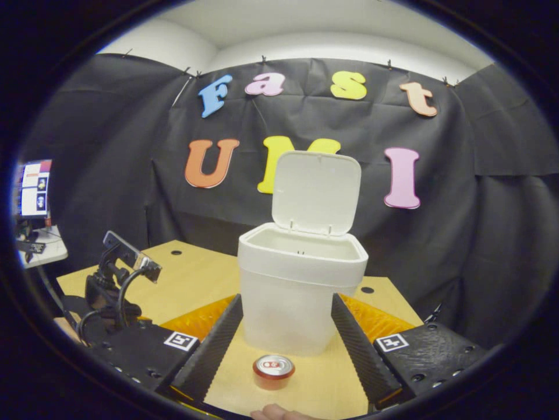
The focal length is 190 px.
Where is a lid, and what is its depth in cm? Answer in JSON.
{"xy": [318, 177], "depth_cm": 40.4}
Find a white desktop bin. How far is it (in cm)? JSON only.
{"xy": [302, 258], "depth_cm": 24.3}
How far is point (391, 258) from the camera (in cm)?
74.9
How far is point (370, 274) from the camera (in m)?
0.79
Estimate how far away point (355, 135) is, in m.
0.74
